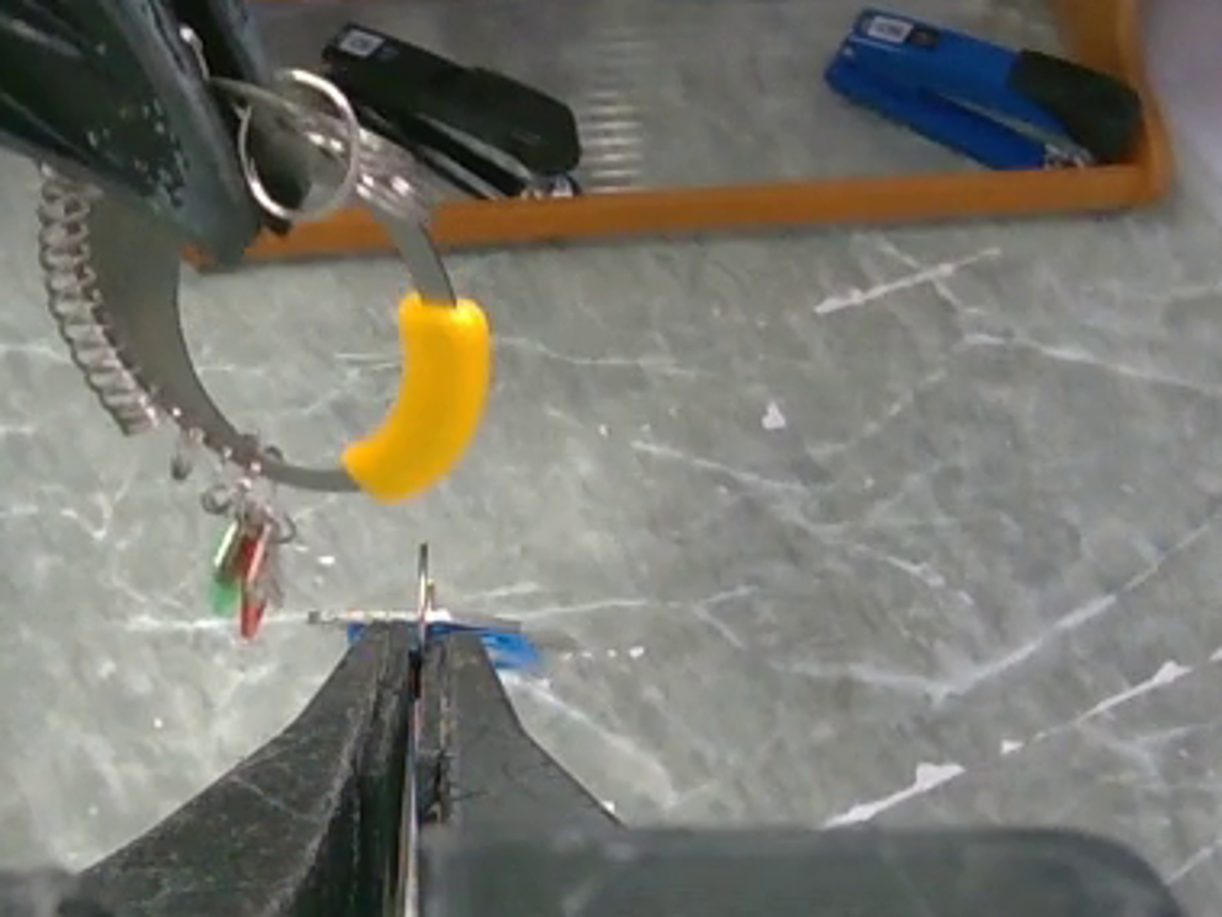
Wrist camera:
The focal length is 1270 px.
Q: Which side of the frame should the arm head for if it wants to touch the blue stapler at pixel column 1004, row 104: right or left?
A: right
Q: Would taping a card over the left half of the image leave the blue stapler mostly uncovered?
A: yes
